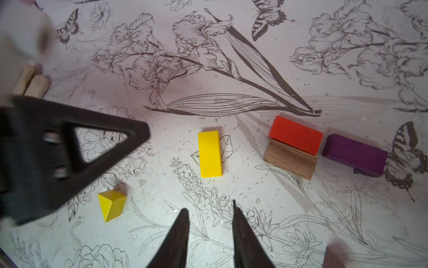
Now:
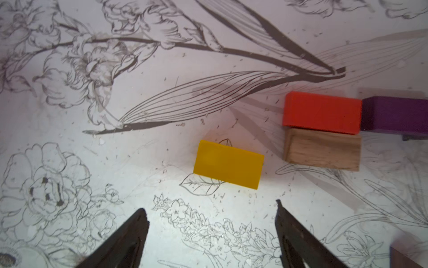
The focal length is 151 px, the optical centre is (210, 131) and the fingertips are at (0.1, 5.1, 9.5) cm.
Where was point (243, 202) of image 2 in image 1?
[228, 180]
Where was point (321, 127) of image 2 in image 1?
[291, 144]
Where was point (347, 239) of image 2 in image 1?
[295, 230]
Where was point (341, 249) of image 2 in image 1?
[289, 236]
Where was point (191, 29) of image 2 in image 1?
[224, 62]
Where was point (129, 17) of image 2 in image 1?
[189, 46]
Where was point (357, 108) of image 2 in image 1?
[319, 138]
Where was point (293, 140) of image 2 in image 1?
[270, 146]
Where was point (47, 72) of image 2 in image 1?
[134, 66]
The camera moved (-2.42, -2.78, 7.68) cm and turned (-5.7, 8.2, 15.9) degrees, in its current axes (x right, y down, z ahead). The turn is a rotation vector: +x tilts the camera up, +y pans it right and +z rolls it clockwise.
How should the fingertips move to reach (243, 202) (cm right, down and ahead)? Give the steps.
Match in image 1: (228, 180)
Lens distortion: small
Corrected for the turn = (228, 180) rotated by (5.7, -8.2, -15.9) degrees = (217, 160)
Disparity in y = 160 - 202 = -42 px
Pixels from centre = 160 - 131 = 29 px
Depth = (focal length * move down - pixels from centre * move ahead) / disparity = (151 * (-2.78) - 29 * 7.68) / (-42) = (-419.78 - 222.72) / (-42) = -642.5 / (-42) = 15.3 cm
Right of the camera: about 3.4 cm
Down from the camera: about 6.8 cm
From the fingertips = (right, down, depth) - fingertips = (3.4, 6.8, 15.3) - (0.1, 5.1, 9.5) = (3.3, 1.7, 5.8) cm
Between the fingers? no
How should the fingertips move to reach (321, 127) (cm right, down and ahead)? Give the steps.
Match in image 1: (291, 144)
Lens distortion: small
Corrected for the turn = (291, 144) rotated by (5.7, -8.2, -15.9) degrees = (264, 110)
Disparity in x = 264 - 321 = -57 px
Pixels from centre = 264 - 210 = 54 px
Depth = (focal length * move right - pixels from centre * move ahead) / disparity = (151 * (-2.42) - 54 * 7.68) / (-57) = (-365.42 - 414.72) / (-57) = -780.14 / (-57) = 13.7 cm
Right of the camera = (x - centre x) * depth / focal length = (321 - 210) * 13.7 / 151 = 10.1 cm
Down from the camera = (y - centre y) * depth / focal length = (127 - 131) * 13.7 / 151 = -0.4 cm
From the fingertips = (right, down, depth) - fingertips = (10.1, -0.4, 13.7) - (0.1, 5.1, 9.5) = (10.0, -5.5, 4.2) cm
Between the fingers? no
